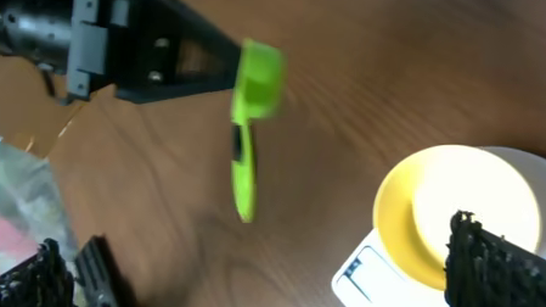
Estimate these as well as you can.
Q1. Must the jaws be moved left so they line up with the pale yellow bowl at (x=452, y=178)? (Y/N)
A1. N

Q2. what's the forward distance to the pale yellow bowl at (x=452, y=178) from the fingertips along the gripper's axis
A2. about 9.1 inches

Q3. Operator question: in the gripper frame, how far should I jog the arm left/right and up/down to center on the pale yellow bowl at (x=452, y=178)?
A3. right 7.2 inches, then down 4.5 inches

